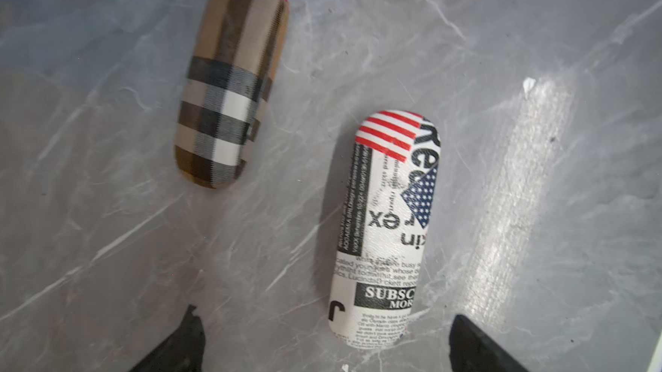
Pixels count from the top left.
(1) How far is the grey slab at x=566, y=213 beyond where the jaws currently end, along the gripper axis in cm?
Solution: The grey slab at x=566, y=213 is 8.9 centimetres ahead.
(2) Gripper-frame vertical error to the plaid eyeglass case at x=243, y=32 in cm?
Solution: Offset is 9.9 centimetres up.
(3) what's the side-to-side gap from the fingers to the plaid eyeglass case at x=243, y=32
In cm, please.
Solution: It's 6.1 centimetres to the left.
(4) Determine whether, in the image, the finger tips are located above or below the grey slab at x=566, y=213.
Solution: In the image, the finger tips are below the grey slab at x=566, y=213.
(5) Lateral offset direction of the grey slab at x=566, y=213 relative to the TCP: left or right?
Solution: It's right for the grey slab at x=566, y=213.
